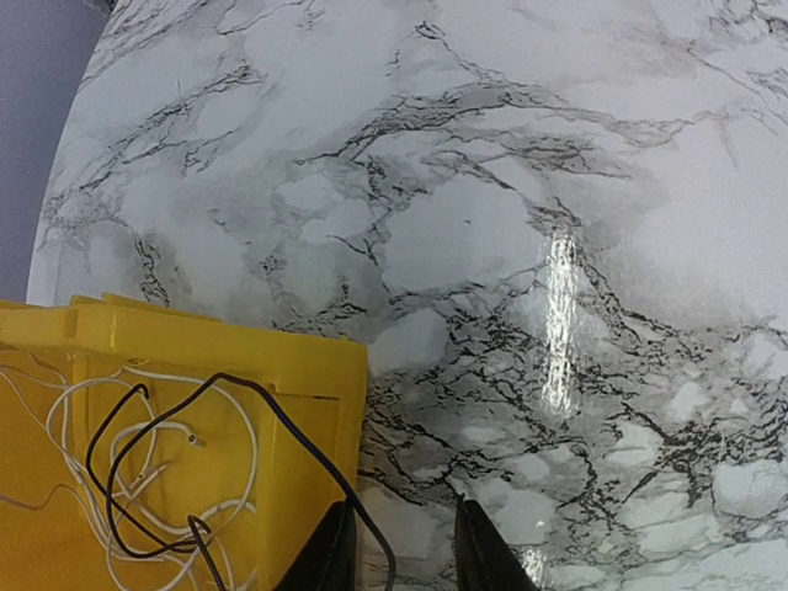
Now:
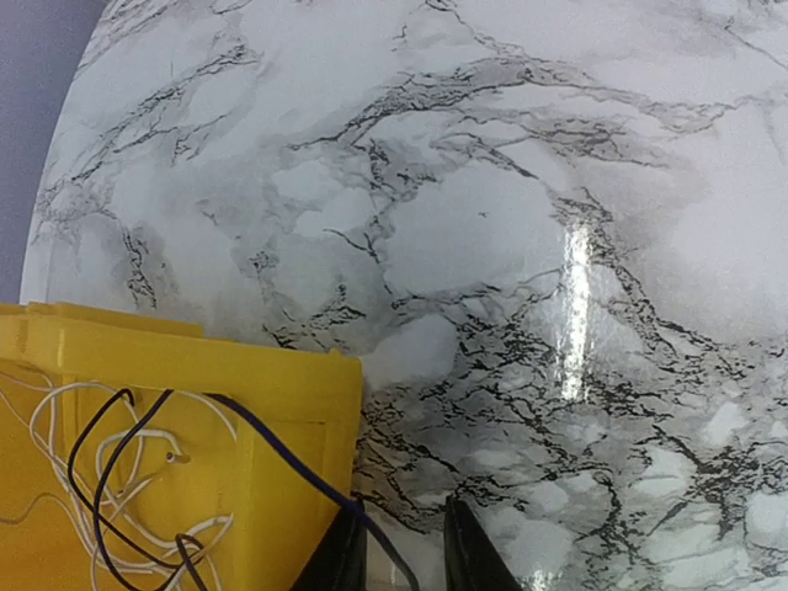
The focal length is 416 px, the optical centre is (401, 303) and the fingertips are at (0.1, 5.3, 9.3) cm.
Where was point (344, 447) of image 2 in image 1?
[351, 427]
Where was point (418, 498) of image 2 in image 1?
[415, 473]
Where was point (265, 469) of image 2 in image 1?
[284, 451]
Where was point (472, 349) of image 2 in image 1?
[460, 338]
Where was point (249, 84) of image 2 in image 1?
[255, 103]
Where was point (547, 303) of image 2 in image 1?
[524, 297]
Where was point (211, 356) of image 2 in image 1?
[238, 339]
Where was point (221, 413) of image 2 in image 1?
[235, 401]
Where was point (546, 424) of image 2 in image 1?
[526, 402]
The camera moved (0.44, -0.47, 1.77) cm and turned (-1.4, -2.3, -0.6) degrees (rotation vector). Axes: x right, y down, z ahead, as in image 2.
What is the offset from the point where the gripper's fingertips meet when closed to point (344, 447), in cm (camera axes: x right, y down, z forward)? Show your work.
In image 1: (351, 427)
Lens distortion: too large to triangulate
Estimated depth ≈ 9.3 cm
Right of the camera ≈ -1.4 cm
Down from the camera ≈ 3.4 cm
From the fingertips = (right, down, depth) − fingertips = (-1.4, 3.4, 9.3) − (0.1, 5.3, 9.3) = (-1.5, -1.9, 0.0) cm
Between the fingers? maybe
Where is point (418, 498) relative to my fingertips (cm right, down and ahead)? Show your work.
In image 1: (415, 473)
Lens distortion: too large to triangulate
Estimated depth ≈ 11.6 cm
Right of the camera ≈ 0.5 cm
Down from the camera ≈ 5.9 cm
From the fingertips = (right, down, depth) − fingertips = (0.5, 5.9, 11.6) − (0.1, 5.3, 9.3) = (0.4, 0.6, 2.3) cm
Between the fingers? no
